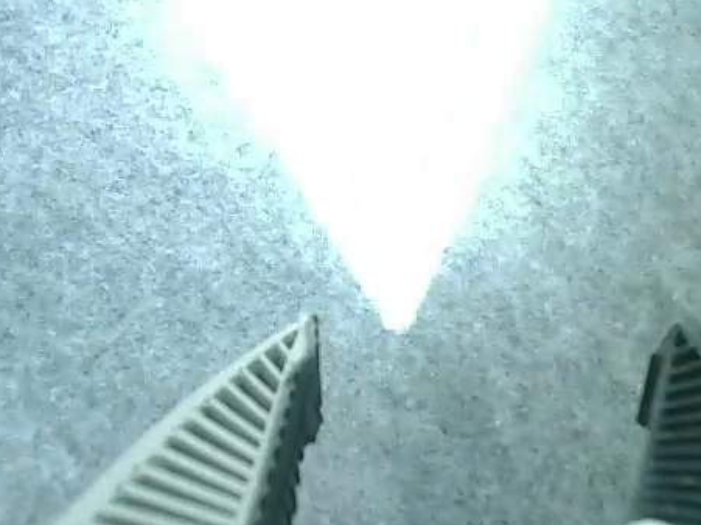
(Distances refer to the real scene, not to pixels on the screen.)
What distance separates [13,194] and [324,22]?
112mm

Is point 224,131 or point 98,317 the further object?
point 224,131

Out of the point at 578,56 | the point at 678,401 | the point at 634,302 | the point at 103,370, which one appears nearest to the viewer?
the point at 678,401

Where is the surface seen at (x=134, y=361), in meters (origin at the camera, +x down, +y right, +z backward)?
(0.027, -0.059, -0.199)

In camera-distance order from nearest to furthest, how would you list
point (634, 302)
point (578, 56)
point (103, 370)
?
point (103, 370) → point (634, 302) → point (578, 56)

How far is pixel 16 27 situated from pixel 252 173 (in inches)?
3.44

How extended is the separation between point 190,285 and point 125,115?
0.193 feet

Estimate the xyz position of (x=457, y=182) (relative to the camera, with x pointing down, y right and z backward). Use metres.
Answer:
(-0.026, 0.035, -0.228)

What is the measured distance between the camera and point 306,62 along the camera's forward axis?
236 millimetres

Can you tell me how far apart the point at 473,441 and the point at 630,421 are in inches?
1.98

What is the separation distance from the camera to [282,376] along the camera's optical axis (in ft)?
0.37

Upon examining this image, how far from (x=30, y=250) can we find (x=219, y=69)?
80 mm

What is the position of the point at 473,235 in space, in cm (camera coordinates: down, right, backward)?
(-0.9, 3.9, -22.3)

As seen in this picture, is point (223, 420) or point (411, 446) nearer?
point (223, 420)

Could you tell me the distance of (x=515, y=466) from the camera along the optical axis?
0.20 metres

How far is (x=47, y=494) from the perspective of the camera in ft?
0.61

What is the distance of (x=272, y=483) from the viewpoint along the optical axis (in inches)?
3.78

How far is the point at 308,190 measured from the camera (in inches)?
8.70

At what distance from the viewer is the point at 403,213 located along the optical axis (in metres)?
0.22

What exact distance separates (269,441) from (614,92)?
7.94 inches

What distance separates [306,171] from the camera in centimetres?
22.3

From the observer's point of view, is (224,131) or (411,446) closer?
(411,446)

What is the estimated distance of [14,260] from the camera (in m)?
0.20
